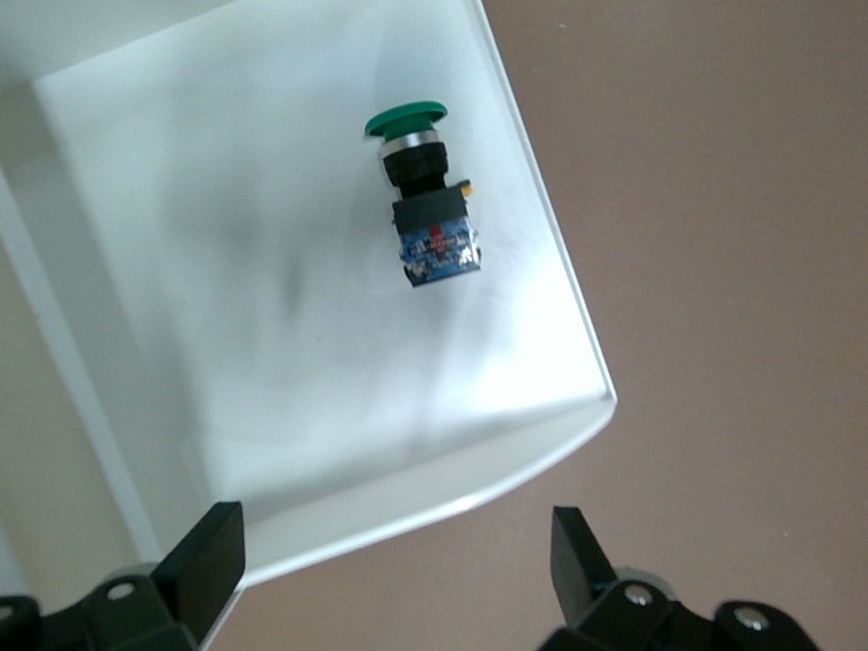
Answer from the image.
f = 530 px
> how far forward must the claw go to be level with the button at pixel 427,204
9.2 cm
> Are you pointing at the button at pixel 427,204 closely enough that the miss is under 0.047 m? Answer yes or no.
No
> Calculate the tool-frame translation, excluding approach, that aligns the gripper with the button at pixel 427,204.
0.7 cm to the right, 10.7 cm up
